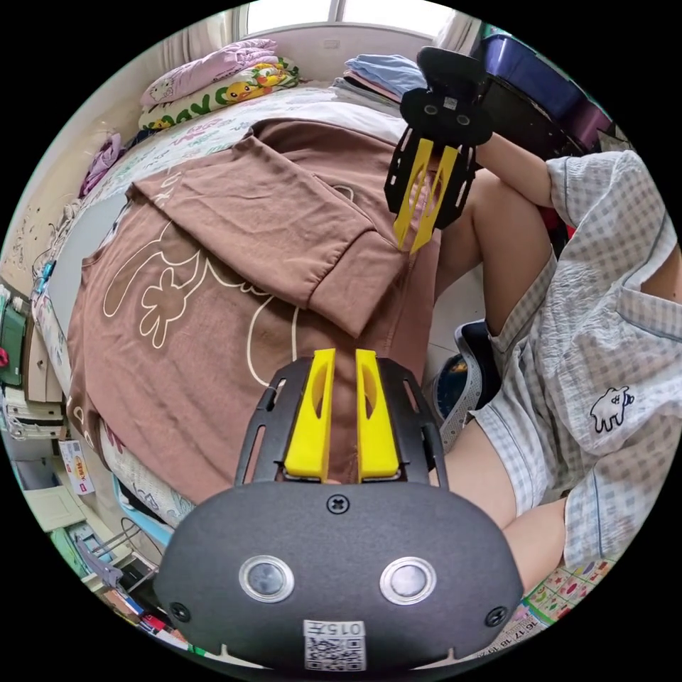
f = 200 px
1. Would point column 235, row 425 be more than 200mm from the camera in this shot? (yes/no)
Yes.
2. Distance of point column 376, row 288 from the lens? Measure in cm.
About 31.5cm from the camera.
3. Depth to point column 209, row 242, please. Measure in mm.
I'd estimate 306mm.
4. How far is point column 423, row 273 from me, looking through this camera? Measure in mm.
It's roughly 376mm from the lens.
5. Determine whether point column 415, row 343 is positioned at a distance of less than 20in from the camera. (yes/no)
Yes.
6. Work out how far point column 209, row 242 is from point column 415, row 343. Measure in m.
Just about 0.444m.
